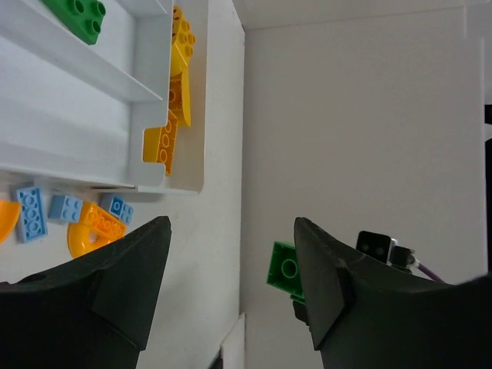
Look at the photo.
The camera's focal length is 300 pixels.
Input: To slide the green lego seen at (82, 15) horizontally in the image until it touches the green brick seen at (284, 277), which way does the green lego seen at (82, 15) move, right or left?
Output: right
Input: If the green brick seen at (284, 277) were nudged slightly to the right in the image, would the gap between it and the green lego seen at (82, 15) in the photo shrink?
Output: no
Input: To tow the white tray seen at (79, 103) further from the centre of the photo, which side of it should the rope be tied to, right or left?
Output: left
